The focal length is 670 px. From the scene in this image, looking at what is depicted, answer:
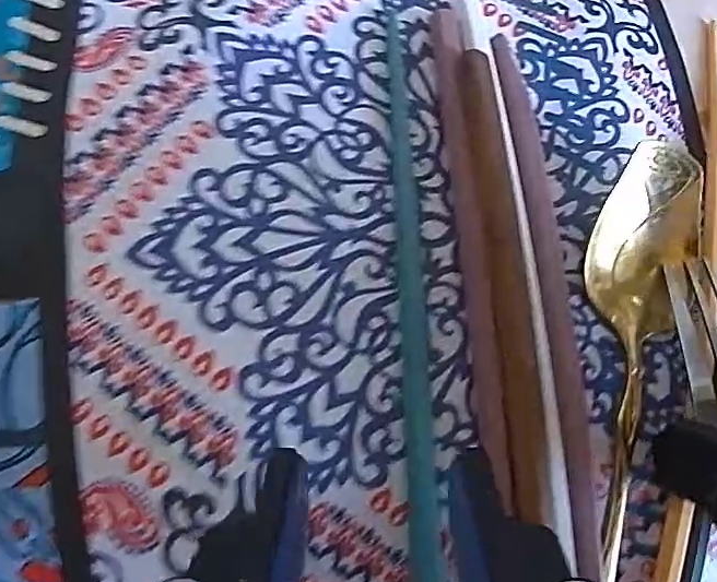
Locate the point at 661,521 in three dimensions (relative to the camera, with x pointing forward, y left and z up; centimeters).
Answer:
(14.4, -7.3, -5.6)

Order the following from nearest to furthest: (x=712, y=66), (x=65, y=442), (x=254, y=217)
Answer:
(x=65, y=442)
(x=254, y=217)
(x=712, y=66)

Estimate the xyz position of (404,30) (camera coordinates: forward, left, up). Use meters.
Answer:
(0.169, -0.012, 0.069)

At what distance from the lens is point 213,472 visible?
13.1 centimetres

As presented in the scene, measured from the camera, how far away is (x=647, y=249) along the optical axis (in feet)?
0.502

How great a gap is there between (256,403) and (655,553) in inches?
3.97

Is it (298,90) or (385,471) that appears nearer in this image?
(385,471)

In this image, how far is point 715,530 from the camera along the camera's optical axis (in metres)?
0.146

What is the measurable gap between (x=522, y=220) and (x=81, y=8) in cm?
12.5

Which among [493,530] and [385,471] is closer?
[493,530]

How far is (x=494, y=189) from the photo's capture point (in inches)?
6.03

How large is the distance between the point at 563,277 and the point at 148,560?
0.111 m

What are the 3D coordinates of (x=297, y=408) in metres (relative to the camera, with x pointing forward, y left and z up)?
(0.137, 0.013, -0.024)

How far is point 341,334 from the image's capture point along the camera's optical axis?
0.143 metres

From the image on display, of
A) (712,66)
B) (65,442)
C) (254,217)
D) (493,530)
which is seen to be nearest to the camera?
(493,530)

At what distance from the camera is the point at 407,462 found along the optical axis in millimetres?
138

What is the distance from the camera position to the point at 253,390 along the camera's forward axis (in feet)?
0.449

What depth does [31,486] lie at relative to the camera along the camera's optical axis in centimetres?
12.2

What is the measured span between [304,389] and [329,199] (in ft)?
0.143

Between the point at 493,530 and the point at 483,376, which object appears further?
the point at 483,376

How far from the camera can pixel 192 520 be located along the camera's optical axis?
0.418 feet

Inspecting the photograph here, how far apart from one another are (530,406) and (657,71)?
11.1cm

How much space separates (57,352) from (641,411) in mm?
134
